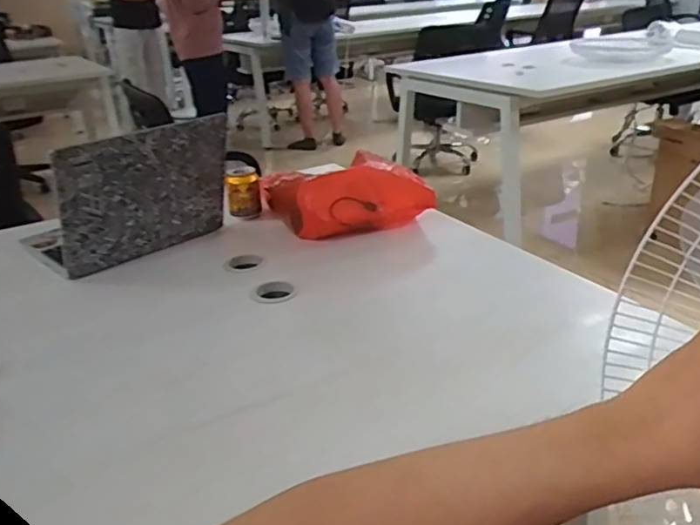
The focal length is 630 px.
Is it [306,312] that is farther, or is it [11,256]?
[11,256]

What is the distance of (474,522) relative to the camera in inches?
14.17

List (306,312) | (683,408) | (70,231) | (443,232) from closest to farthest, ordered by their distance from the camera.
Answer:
(683,408), (306,312), (70,231), (443,232)

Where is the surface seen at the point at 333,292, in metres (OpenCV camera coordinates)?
(-0.025, 0.046, 0.941)

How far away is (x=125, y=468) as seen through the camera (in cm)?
67.4

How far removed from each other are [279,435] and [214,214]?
55.0 centimetres

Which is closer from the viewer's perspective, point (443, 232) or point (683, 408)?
point (683, 408)

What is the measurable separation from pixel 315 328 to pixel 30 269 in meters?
0.553

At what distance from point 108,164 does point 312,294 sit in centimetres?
36.8

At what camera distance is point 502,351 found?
84.9cm

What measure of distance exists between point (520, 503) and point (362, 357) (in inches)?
19.04

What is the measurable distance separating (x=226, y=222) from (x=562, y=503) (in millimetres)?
952

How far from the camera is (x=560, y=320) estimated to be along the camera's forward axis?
856 millimetres

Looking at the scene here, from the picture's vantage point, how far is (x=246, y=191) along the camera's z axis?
123.2cm

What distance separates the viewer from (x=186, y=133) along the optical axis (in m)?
1.026

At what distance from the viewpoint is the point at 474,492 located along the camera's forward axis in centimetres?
36.1

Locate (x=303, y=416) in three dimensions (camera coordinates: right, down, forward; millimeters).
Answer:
(-55, 183, 746)

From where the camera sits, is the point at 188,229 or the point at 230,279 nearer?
the point at 230,279

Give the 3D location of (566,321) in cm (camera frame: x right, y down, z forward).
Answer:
(29.3, 8.0, 85.1)

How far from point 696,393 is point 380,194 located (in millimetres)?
845

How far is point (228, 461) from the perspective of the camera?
2.399 feet

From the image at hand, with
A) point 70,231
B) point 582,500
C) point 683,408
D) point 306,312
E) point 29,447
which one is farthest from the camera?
point 70,231

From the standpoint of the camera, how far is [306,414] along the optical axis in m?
0.747
